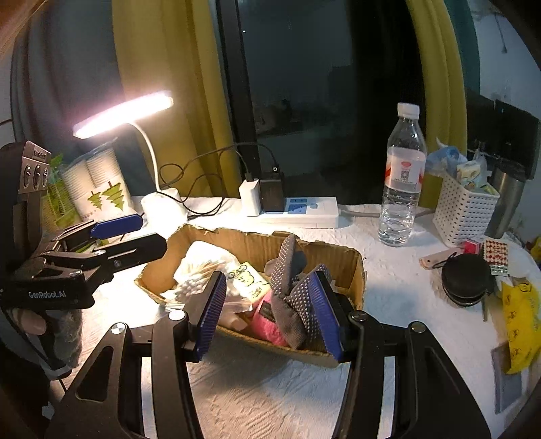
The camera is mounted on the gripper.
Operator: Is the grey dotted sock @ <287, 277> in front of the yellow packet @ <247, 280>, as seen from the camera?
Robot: yes
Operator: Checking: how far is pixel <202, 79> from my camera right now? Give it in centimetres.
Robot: 42.5 cm
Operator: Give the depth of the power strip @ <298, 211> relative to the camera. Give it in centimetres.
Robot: 38.1 cm
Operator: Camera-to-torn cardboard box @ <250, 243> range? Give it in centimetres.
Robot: 27.8 cm
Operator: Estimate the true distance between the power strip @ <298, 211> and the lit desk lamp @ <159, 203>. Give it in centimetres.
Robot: 28.5 cm
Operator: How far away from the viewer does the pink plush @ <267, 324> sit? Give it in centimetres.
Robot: 19.7 cm
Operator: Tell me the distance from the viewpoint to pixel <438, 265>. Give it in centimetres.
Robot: 24.1 cm
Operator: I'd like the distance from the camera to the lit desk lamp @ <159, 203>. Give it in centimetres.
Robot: 39.7 cm
